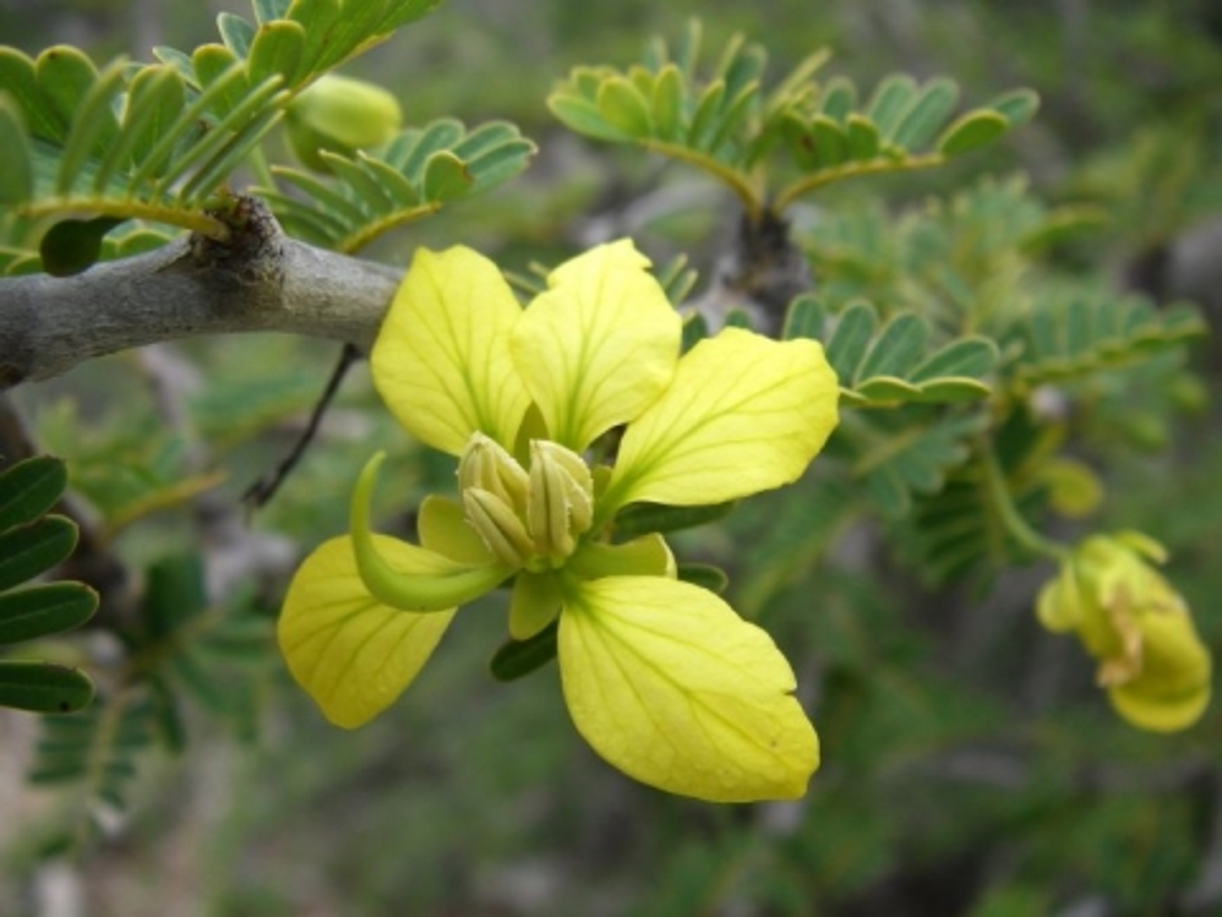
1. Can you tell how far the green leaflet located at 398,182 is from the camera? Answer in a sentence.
The z-distance from the camera to the green leaflet located at 398,182 is 12.6cm.
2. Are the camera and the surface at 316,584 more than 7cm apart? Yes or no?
Yes
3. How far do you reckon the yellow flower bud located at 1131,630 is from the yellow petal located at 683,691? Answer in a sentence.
The real-world distance between the yellow flower bud located at 1131,630 and the yellow petal located at 683,691 is approximately 4.8cm.
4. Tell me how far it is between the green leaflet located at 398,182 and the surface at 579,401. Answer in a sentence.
Between the green leaflet located at 398,182 and the surface at 579,401, the distance is 2.0cm.
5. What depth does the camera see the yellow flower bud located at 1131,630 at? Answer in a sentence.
Seen from the camera, the yellow flower bud located at 1131,630 lies at a depth of 14.2cm.
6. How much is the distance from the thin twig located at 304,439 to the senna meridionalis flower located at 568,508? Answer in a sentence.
The direct distance between the thin twig located at 304,439 and the senna meridionalis flower located at 568,508 works out to 2.7cm.
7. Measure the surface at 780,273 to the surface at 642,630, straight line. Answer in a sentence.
Measured in 3D, the distance from the surface at 780,273 to the surface at 642,630 is 4.4cm.
